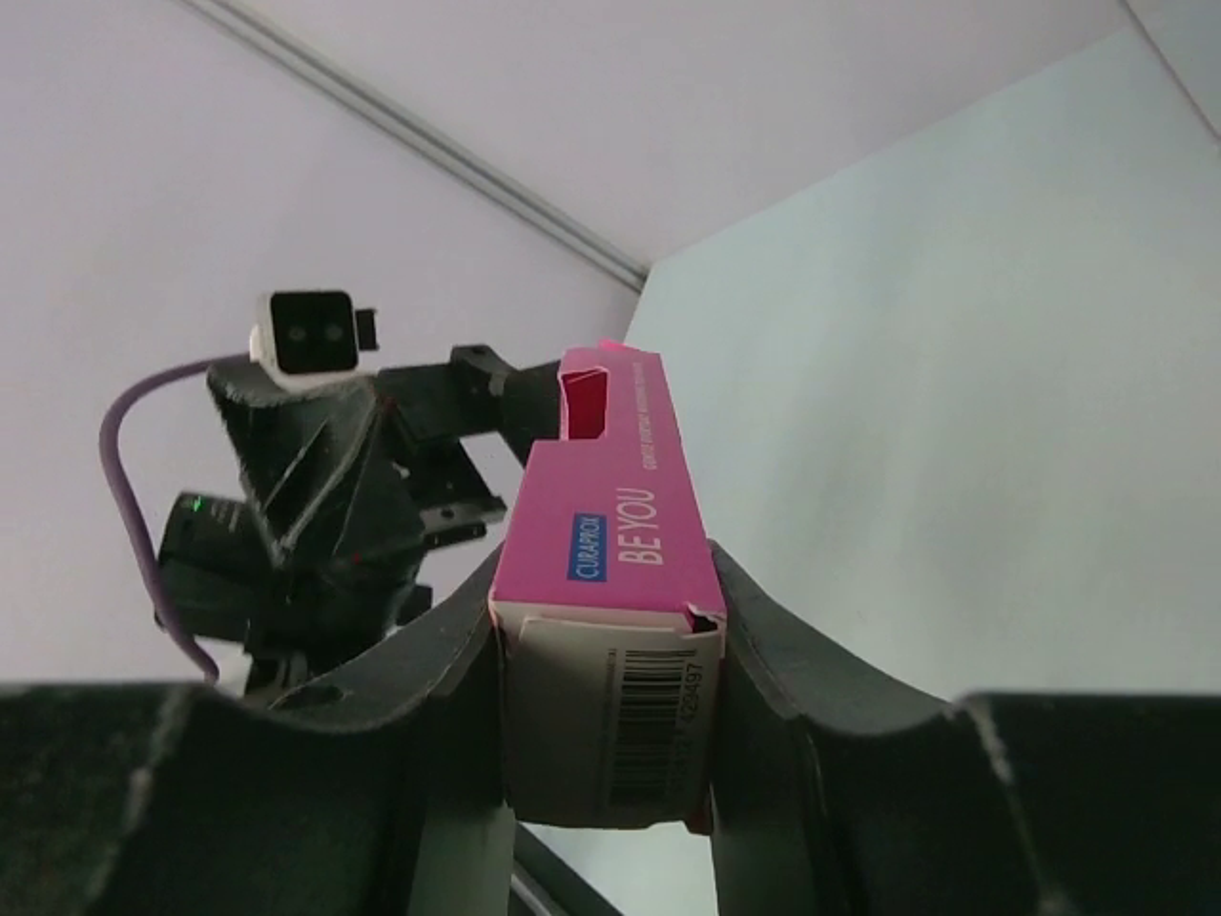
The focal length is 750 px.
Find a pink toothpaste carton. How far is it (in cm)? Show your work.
Position in the image: (607, 605)
Edges: (492, 598), (716, 576)
Apparent size = sqrt((716 - 492)^2 + (598 - 576)^2) = 225 px
Actual size: about 3.2 cm
Depth = focal length * actual size / apparent size = 750 * 3.2 / 225 = 10.7 cm
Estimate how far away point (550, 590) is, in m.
0.10
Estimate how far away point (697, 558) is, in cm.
11.2
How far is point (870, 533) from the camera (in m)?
0.52
